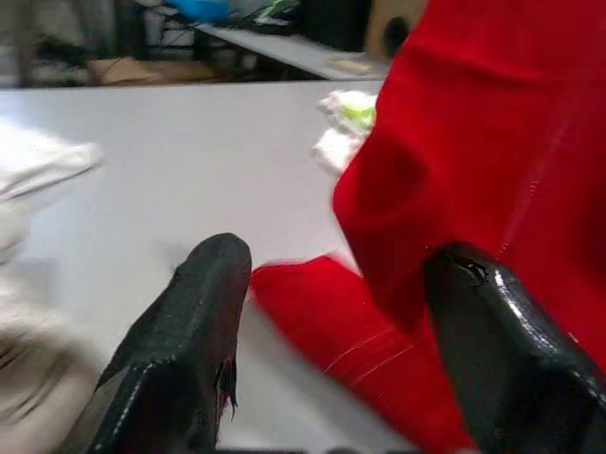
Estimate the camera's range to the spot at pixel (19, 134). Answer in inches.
about 16.2in
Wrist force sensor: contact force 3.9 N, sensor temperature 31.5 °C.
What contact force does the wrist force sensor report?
The wrist force sensor reports a contact force of 3.9 N.
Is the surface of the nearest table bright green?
No, it is not.
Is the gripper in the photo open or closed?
It is open.
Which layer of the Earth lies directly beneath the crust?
The mantle.
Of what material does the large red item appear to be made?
It appears to be made of woven fabric.
